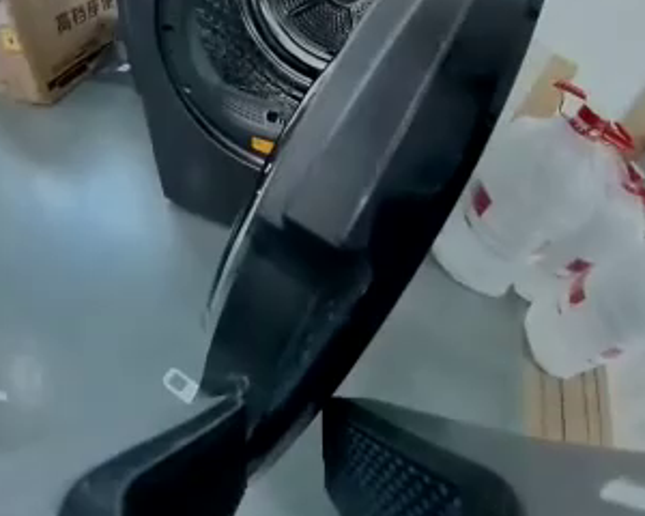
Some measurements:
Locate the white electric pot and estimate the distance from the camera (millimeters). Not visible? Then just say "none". none
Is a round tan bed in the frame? Nope.
